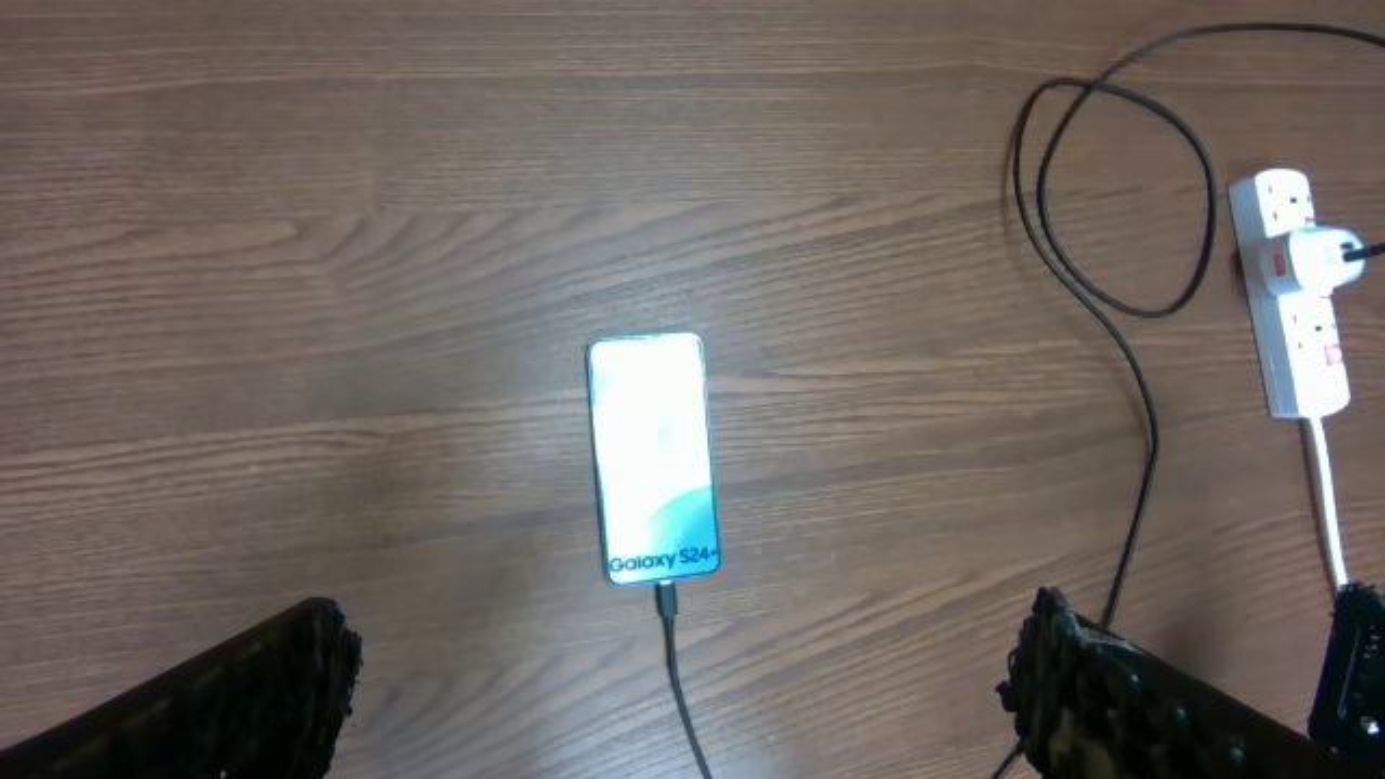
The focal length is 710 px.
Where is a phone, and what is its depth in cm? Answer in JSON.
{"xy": [645, 368], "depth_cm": 45.6}
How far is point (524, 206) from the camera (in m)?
0.453
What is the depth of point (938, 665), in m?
0.499
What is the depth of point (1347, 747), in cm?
33.8
